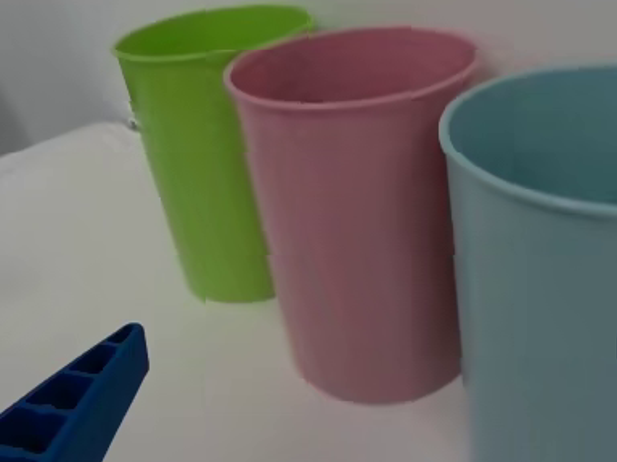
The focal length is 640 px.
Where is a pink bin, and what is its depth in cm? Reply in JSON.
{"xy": [349, 175], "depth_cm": 34.8}
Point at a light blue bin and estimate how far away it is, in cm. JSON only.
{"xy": [558, 207], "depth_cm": 22.5}
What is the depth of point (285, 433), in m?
0.413
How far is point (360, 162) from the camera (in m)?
0.344
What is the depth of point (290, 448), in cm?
40.2
